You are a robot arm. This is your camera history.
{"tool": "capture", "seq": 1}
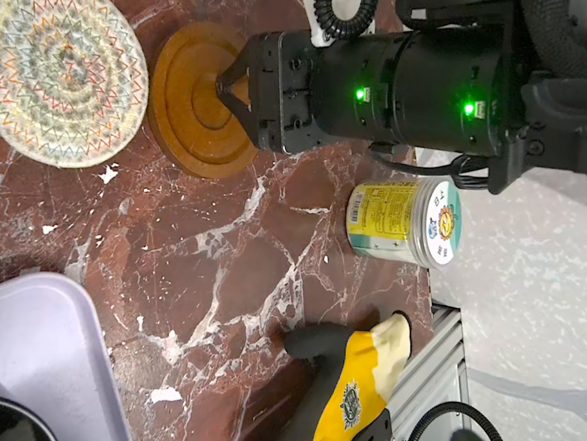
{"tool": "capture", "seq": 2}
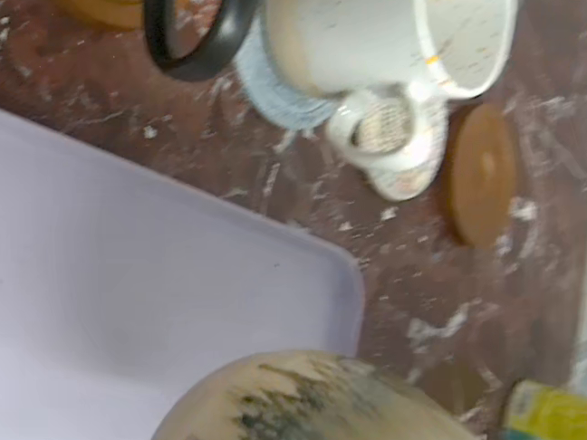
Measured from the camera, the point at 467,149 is 52.4 centimeters away.
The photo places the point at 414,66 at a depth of 29.0 centimeters.
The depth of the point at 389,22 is 28.4 centimeters.
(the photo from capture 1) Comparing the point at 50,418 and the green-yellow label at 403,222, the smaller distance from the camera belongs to the point at 50,418.
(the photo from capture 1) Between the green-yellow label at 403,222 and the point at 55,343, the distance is 31.0 centimeters.
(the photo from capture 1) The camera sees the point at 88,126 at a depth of 25.9 centimeters.
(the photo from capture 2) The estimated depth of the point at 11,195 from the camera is 23.2 centimeters.
